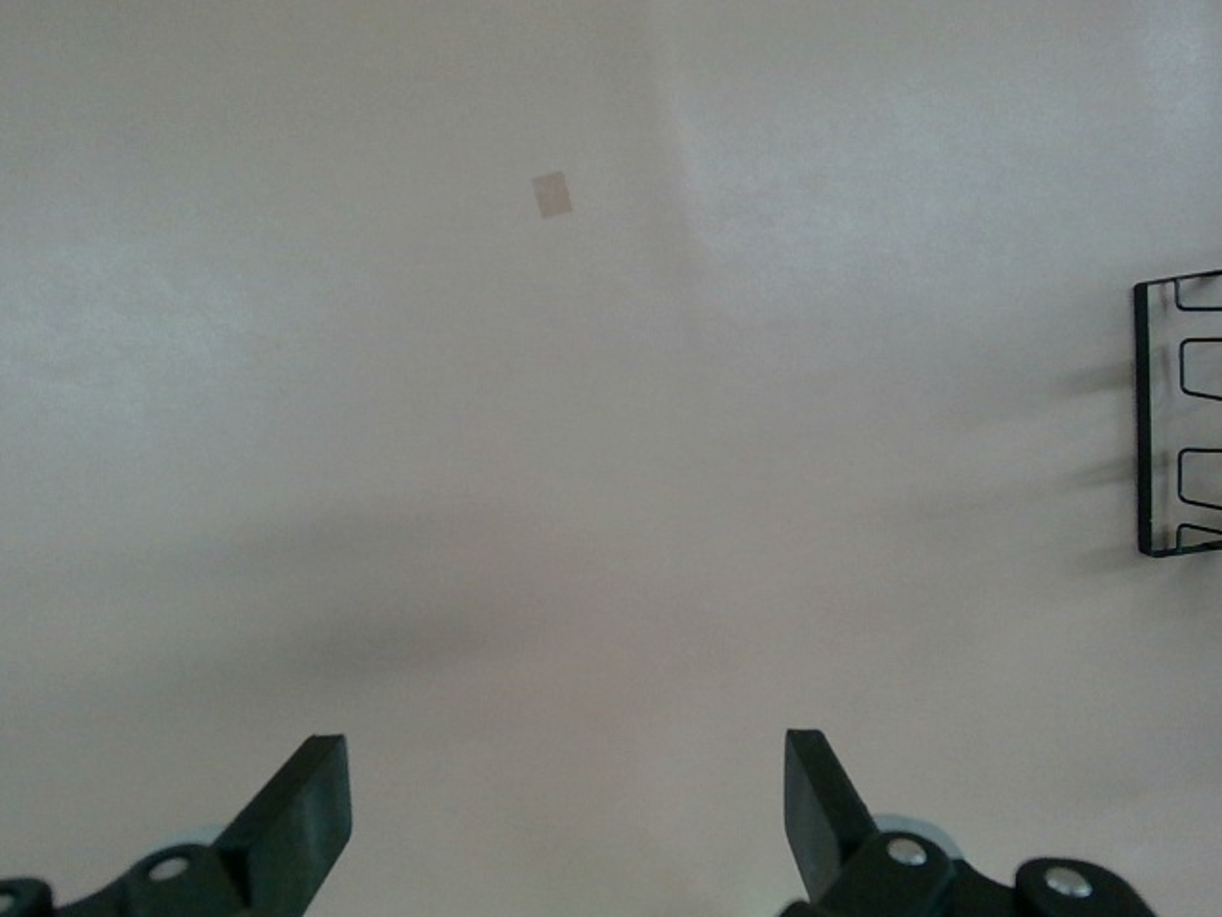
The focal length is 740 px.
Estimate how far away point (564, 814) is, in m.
0.63
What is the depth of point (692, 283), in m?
0.57
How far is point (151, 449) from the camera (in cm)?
56.6
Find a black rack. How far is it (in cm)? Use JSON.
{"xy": [1177, 310], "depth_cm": 58.6}
